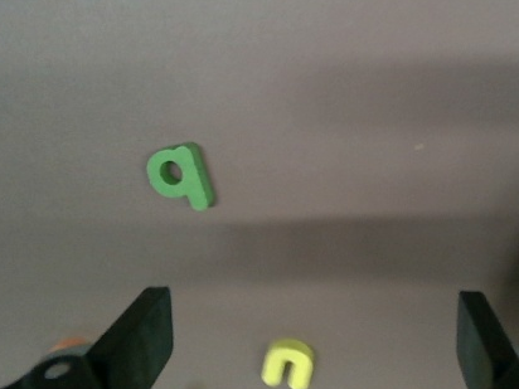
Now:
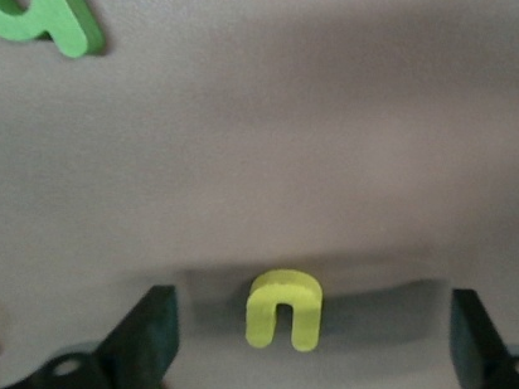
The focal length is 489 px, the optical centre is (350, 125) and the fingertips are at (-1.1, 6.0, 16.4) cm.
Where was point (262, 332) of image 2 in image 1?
[274, 377]
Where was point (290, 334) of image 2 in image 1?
[291, 380]
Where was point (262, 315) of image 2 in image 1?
[275, 366]
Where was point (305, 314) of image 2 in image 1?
[302, 369]
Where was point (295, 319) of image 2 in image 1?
[296, 372]
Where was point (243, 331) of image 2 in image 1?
[261, 373]
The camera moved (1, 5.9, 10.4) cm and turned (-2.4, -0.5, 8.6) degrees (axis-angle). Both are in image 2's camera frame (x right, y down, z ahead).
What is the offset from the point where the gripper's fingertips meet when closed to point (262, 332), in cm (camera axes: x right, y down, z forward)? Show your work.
Same point in image 1: (274, 377)
Lens distortion: small
With the camera's turn undone = (274, 377) rotated by (2.4, 0.5, -8.6) degrees = (316, 359)
Shift in x = 316 − 262 = 54 px
Pixels from centre = 316 − 350 = -34 px
Depth = (focal length × move right − pixels from centre × move ahead) ÷ shift = (489 × 1 − (-34) × 10.4) ÷ 54 = (489 − (-353.6)) ÷ 54 = 842.6 ÷ 54 = 15.6 cm
Right of the camera = (x − centre x) × depth ÷ focal length = (262 − 350) × 15.6 ÷ 489 = -2.8 cm
Down from the camera = (y − centre y) × depth ÷ focal length = (332 − 125) × 15.6 ÷ 489 = 6.6 cm
Offset = (right, down, depth) − fingertips = (-2.8, 6.6, 15.6) − (-1.1, 6.0, 16.4) = (-1.7, 0.6, -0.8) cm
If I closed now, would that point be between the fingertips? yes
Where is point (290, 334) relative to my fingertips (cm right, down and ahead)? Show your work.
Same point in image 1: (291, 380)
Lens distortion: small
With the camera's turn undone = (291, 380) rotated by (2.4, 0.5, -8.6) degrees = (333, 360)
Shift in x = 333 − 290 = 43 px
Pixels from centre = 333 − 350 = -17 px
Depth = (focal length × move right − pixels from centre × move ahead) ÷ shift = (489 × 1 − (-17) × 10.4) ÷ 43 = (489 − (-176.8)) ÷ 43 = 665.8 ÷ 43 = 15.5 cm
Right of the camera = (x − centre x) × depth ÷ focal length = (290 − 350) × 15.5 ÷ 489 = -1.9 cm
Down from the camera = (y − centre y) × depth ÷ focal length = (334 − 125) × 15.5 ÷ 489 = 6.6 cm
Offset = (right, down, depth) − fingertips = (-1.9, 6.6, 15.5) − (-1.1, 6.0, 16.4) = (-0.8, 0.6, -0.9) cm
If I closed now, would that point be between the fingertips? yes
